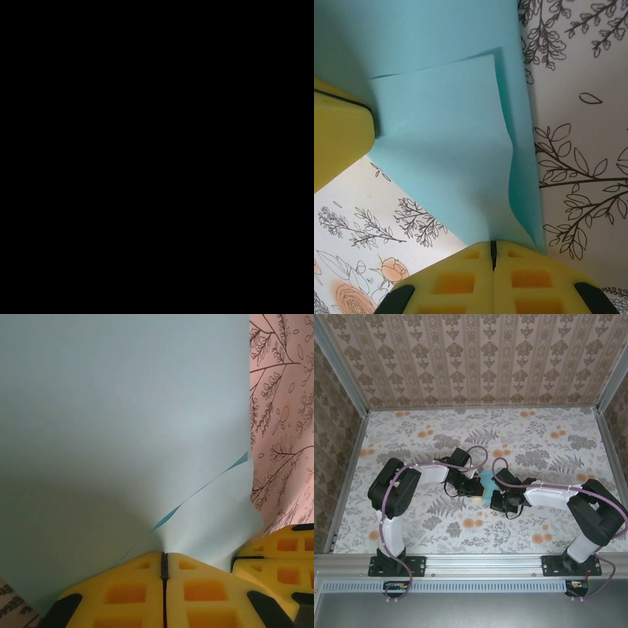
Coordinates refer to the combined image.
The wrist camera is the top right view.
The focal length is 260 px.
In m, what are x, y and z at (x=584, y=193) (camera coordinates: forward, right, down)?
(0.072, 0.033, 0.011)

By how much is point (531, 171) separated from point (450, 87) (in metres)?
0.036

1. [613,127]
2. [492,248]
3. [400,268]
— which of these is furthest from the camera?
[400,268]

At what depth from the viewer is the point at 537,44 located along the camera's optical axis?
0.064m

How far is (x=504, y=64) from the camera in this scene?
69 millimetres

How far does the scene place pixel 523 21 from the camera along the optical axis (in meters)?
0.064

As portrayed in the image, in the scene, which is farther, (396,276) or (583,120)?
(396,276)

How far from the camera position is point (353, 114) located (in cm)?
8.6

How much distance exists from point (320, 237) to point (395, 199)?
72 mm

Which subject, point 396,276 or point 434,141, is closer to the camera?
point 434,141

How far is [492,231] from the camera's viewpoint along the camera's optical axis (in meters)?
0.091

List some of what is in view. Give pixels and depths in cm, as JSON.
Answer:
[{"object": "paper", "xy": [443, 131], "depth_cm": 8.6}]

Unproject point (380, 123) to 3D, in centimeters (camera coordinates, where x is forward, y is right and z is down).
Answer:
(9.8, -3.4, -1.3)

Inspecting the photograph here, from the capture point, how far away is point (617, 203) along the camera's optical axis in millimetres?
68

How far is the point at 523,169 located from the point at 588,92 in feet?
0.094

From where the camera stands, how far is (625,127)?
2.40 inches

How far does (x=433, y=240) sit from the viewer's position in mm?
108

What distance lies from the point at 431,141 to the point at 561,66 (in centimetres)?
4.8
